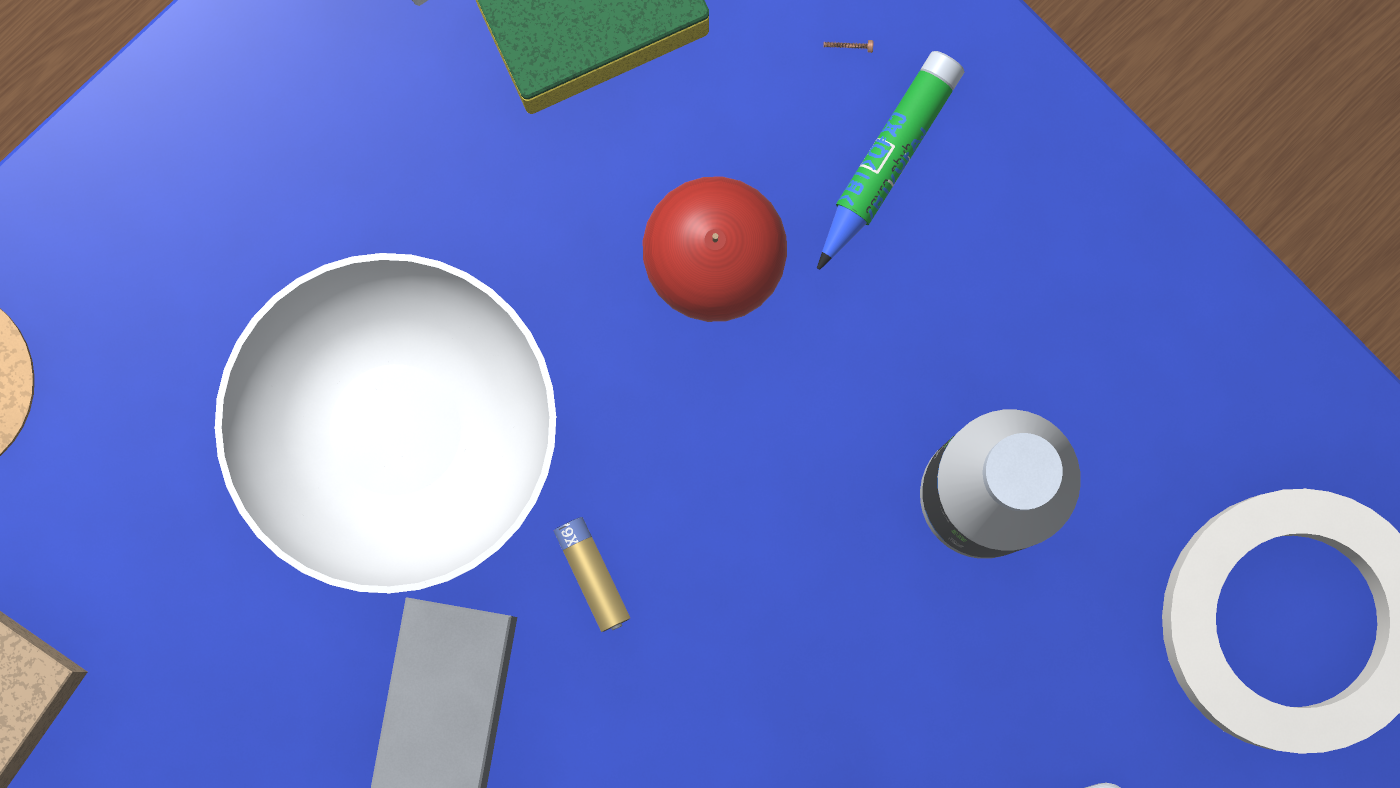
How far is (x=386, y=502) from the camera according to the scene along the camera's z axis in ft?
4.225

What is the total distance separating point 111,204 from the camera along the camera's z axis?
1304 millimetres

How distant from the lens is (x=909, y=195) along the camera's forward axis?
1.305m

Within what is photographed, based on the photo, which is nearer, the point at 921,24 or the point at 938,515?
the point at 938,515

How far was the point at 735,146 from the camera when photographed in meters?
1.307

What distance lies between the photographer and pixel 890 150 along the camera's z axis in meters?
1.289

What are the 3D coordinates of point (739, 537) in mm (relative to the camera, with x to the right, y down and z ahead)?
(18, 64, 1291)

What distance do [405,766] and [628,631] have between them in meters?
0.118

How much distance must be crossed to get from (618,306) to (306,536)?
0.565 ft

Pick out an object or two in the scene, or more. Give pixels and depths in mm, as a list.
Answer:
- bottle [1000,485]: 1132 mm
- bowl [385,423]: 1291 mm

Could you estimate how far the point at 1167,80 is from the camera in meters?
2.083

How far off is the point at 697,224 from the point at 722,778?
0.245 metres

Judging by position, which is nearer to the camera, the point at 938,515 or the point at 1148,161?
the point at 938,515

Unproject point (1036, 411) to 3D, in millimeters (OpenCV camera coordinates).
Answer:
(150, 8, 1296)

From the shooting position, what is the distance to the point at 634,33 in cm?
127.0

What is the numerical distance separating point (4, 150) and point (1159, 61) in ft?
2.726

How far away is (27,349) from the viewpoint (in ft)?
4.247
